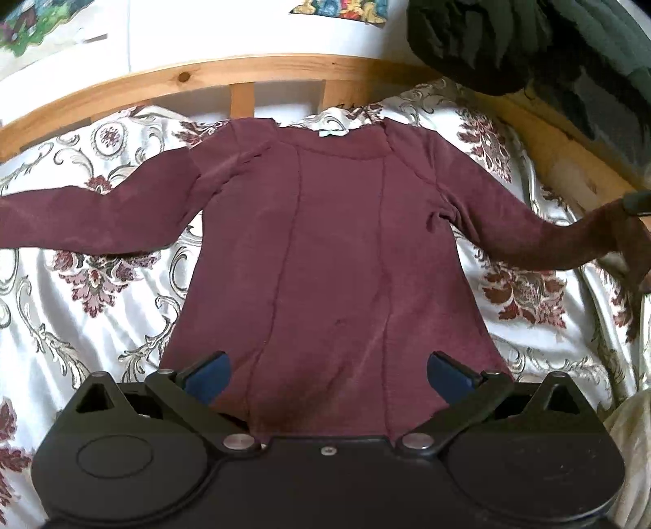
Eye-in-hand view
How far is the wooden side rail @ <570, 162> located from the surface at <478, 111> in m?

0.225 metres

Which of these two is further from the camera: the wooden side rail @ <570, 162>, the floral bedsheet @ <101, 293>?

The wooden side rail

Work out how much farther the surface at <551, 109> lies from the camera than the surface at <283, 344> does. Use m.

0.181 metres

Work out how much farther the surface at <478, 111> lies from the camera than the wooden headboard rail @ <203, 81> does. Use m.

0.105 metres

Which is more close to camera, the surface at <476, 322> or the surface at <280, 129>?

The surface at <476, 322>

